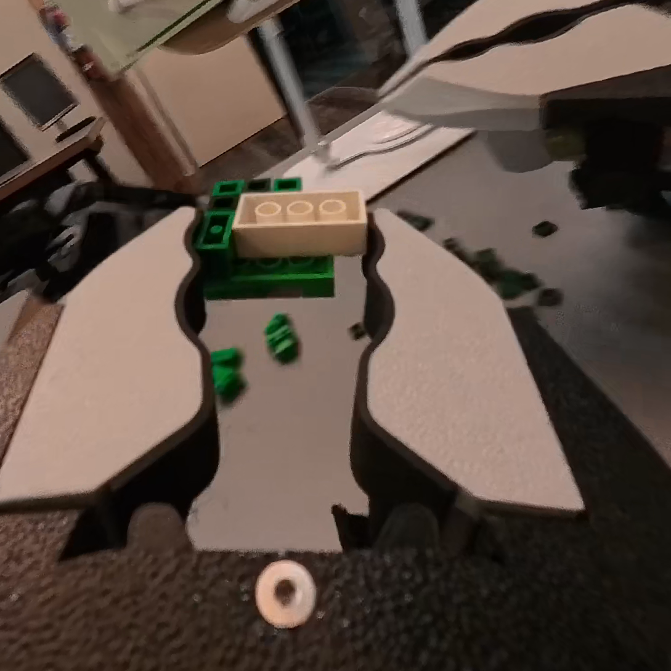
- Verify: the grey table @ (649,394) has smaller depth from the camera than point (81,364).
A. No B. Yes
- A. No
- which one is more distant the white brick @ (300,224) or point (281,69)
A. point (281,69) B. the white brick @ (300,224)
- A. point (281,69)
- is the camera less than 300 cm away from point (147,170)
A. Yes B. No
- A. Yes
- Compute the depth of point (507,344) in camera coordinates.
A. 23 cm B. 6 cm C. 9 cm D. 14 cm
- C. 9 cm
